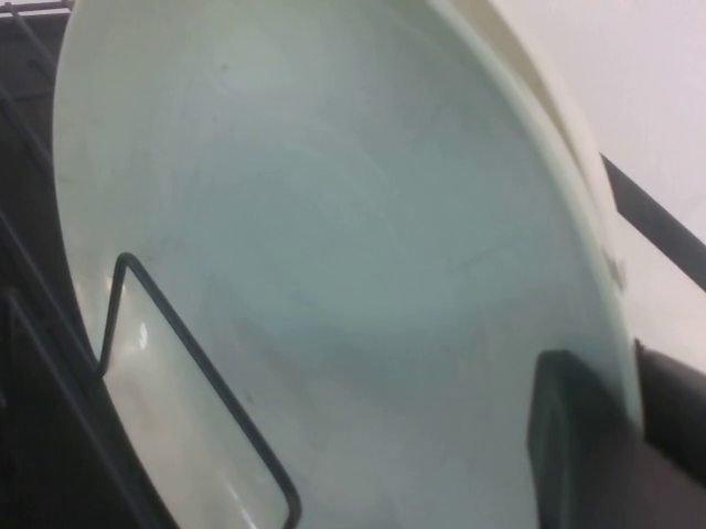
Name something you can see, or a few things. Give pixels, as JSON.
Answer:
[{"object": "plate", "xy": [332, 220]}]

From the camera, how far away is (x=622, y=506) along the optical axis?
0.061 meters

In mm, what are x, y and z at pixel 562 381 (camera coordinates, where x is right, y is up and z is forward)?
(32, -16, 100)

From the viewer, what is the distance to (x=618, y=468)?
71mm

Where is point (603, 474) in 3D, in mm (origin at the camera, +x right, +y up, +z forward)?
(27, -21, 69)

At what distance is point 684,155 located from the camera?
29.7cm

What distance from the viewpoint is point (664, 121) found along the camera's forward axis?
11.83 inches

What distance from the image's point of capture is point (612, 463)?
2.86 inches

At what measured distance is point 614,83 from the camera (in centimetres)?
30.6

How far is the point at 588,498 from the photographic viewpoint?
2.47 inches

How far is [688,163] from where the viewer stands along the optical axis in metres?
0.296
